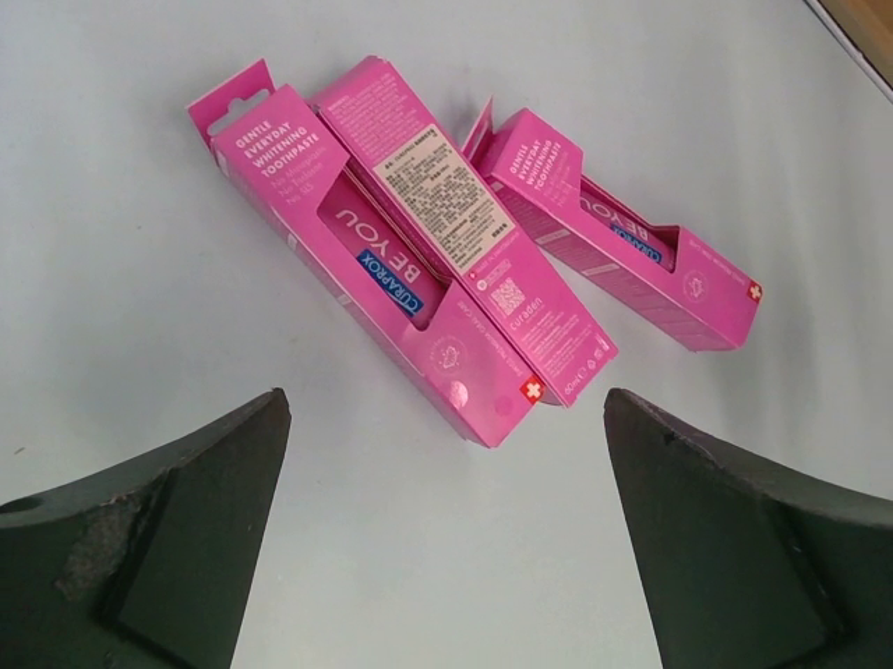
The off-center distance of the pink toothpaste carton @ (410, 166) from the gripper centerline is 1.4cm left.
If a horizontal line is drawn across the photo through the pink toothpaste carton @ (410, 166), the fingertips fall below it.
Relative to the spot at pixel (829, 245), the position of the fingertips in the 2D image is lower.
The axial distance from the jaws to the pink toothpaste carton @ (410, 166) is 10.7cm.
